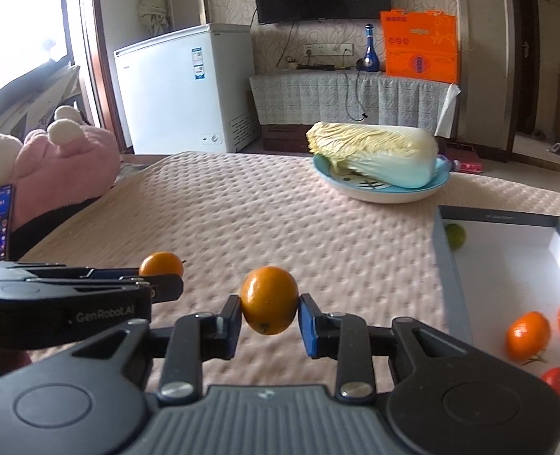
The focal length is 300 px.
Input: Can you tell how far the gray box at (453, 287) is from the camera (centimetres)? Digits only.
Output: 21.0
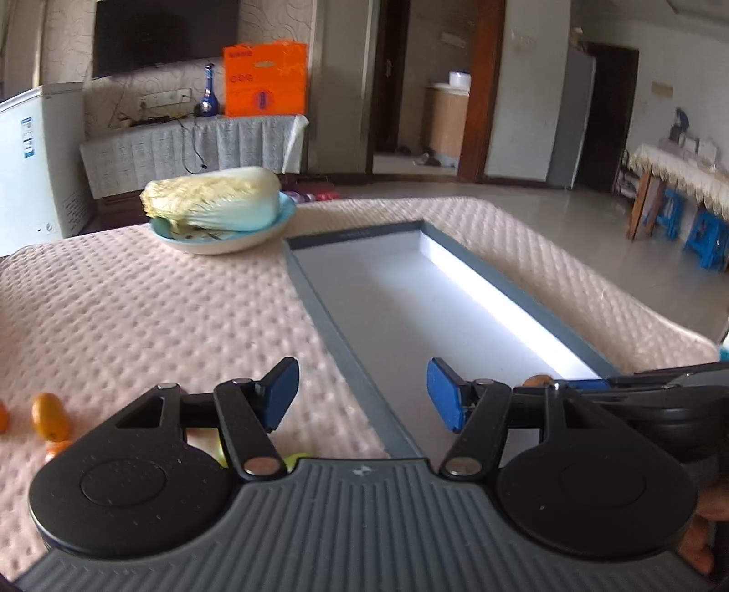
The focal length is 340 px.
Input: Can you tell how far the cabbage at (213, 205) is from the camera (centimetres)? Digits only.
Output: 39.1
